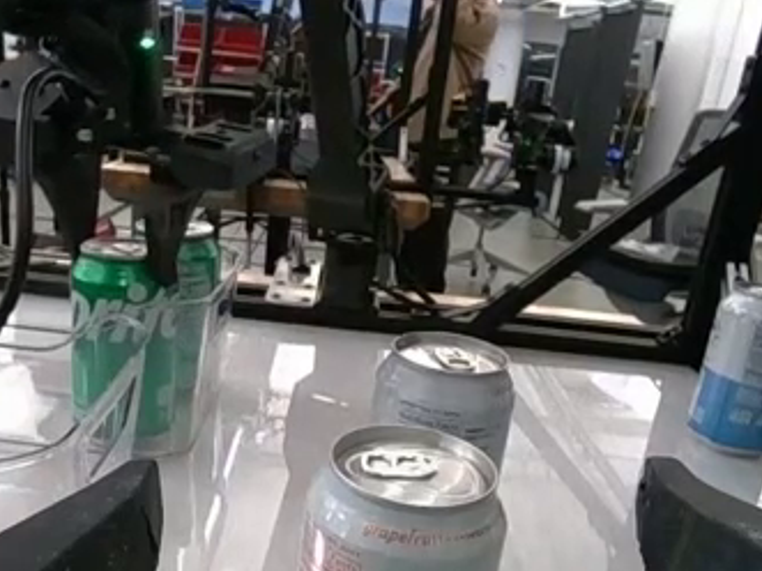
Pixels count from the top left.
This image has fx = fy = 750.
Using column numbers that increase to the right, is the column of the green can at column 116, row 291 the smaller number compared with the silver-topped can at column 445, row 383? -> yes
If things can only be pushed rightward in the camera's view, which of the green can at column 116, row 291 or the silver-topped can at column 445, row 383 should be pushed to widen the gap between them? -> the silver-topped can
